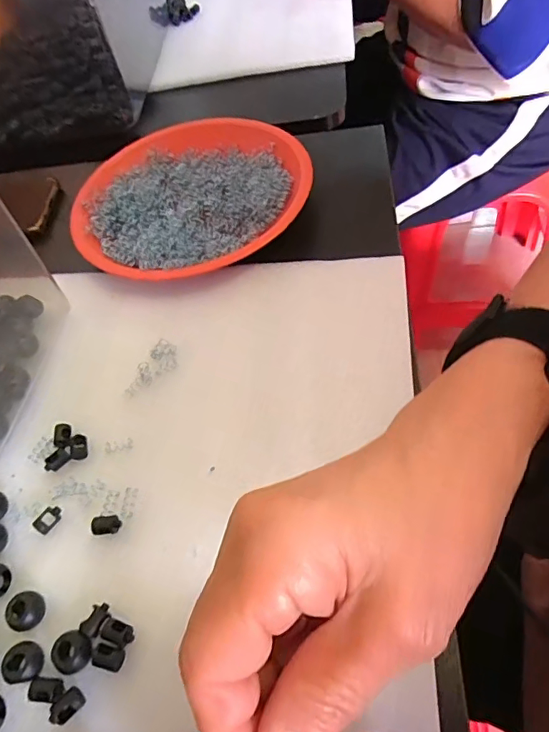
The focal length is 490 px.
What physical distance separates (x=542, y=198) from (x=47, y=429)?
0.895m

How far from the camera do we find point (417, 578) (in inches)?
5.28

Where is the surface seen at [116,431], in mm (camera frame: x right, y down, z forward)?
(-94, 39, 295)

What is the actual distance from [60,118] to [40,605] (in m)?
0.456

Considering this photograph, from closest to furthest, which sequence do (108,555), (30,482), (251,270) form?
(108,555)
(30,482)
(251,270)

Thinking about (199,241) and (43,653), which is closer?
(43,653)

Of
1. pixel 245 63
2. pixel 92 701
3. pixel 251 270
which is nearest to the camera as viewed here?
pixel 92 701

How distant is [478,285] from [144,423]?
49.05 inches

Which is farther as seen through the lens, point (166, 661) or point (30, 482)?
point (30, 482)

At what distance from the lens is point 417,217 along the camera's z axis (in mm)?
813

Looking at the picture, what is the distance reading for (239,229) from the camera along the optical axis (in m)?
0.380

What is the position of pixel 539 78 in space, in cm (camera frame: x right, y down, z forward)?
(35.2, -38.1, 65.5)

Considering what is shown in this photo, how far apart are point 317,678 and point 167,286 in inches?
10.54

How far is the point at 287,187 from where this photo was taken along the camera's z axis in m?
0.385

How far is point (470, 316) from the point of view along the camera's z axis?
1.048 metres

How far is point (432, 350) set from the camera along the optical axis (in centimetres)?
112.4

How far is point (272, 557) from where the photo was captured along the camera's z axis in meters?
0.129

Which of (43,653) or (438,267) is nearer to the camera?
(43,653)

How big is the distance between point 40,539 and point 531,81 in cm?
77.7

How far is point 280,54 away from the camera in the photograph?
551mm

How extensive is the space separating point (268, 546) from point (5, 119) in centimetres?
56.2

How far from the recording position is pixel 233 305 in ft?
1.113

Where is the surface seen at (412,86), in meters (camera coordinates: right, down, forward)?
(0.211, -0.426, 0.754)
